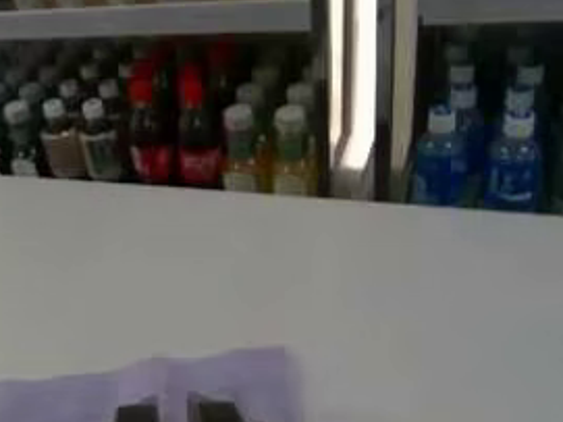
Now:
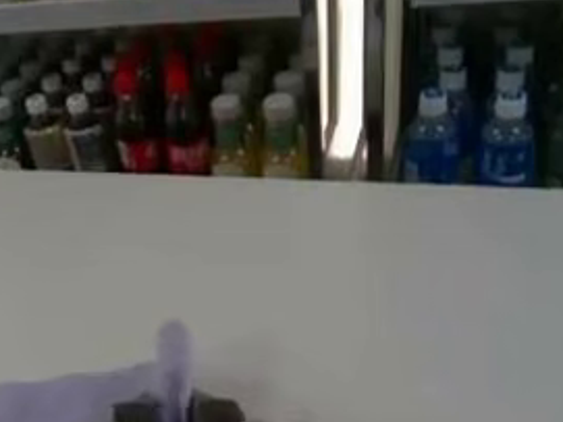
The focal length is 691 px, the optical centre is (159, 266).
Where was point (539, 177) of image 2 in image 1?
[545, 197]
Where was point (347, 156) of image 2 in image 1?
[359, 168]
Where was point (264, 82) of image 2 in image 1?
[277, 93]
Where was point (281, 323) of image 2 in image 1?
[265, 333]
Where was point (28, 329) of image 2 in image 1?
[29, 331]
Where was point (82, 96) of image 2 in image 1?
[98, 102]
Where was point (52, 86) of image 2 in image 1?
[70, 91]
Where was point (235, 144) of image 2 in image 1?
[247, 153]
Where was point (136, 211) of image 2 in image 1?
[136, 221]
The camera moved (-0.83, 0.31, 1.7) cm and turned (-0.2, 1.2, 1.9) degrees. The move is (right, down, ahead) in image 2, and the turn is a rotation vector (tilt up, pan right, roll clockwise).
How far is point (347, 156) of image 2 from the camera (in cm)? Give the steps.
Same point in image 1: (359, 168)
Lens distortion: small
Without the rotation = (359, 168) rotated by (0.2, -1.2, -1.9) degrees = (340, 160)
Shift in x = 340 − 347 = -7 px, too small to triangulate
Depth ≈ 75.7 cm
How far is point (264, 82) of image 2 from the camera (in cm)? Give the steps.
Same point in image 1: (277, 93)
Lens distortion: small
Without the rotation = (277, 93) rotated by (0.2, -1.2, -1.9) degrees = (256, 87)
Shift in x = 256 − 264 = -8 px, too small to triangulate
Depth ≈ 96.0 cm
